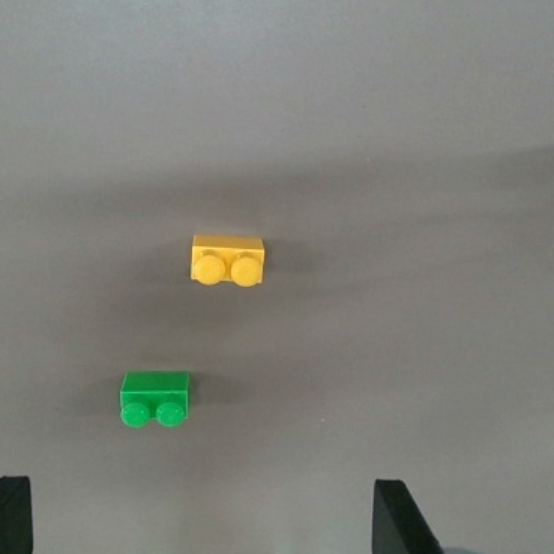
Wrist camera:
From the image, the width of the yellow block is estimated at 0.060 meters.
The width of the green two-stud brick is 0.045 meters.
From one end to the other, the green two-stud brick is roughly 0.063 meters.
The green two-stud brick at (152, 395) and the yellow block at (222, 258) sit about 0.151 meters from each other.
